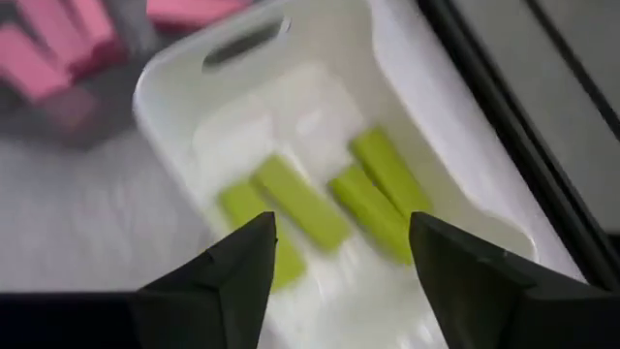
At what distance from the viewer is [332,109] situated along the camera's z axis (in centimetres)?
24.6

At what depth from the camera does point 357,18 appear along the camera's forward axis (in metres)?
0.186

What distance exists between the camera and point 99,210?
21.4 cm

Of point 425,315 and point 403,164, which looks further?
point 403,164

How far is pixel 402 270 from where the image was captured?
0.230 meters

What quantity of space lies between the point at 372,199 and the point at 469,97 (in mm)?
136

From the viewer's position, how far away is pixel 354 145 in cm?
24.0

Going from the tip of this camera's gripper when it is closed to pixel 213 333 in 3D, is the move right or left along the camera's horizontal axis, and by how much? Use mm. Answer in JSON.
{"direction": "left", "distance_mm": 29}

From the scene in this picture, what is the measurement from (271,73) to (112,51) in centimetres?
10.5

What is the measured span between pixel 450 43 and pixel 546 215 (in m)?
0.169

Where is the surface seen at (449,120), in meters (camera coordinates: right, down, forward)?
(0.120, -0.045, 0.266)

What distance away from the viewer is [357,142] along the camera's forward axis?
0.234 metres

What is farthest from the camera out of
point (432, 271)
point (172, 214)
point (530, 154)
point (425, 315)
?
point (530, 154)

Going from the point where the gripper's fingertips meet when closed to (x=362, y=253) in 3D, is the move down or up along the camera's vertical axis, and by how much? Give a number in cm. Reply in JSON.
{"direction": "down", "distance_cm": 3.9}

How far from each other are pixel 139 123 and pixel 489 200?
28.0 cm

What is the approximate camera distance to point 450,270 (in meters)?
0.079

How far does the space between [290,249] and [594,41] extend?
0.367 metres

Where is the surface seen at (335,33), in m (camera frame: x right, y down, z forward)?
(0.018, -0.092, 0.206)

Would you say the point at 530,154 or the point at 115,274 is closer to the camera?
the point at 115,274

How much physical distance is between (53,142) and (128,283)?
0.363 ft

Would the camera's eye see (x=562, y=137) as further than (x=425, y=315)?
Yes

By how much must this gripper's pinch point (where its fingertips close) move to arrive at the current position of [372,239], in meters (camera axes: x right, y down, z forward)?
(0.036, 0.029, 0.118)

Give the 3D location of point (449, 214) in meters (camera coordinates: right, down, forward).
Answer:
(0.098, 0.028, 0.220)

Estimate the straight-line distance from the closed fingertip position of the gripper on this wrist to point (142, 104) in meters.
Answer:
0.108

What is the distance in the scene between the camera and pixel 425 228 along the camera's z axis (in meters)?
0.091

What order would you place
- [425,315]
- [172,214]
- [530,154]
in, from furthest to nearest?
[530,154] → [172,214] → [425,315]

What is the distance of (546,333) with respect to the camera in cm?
5.1
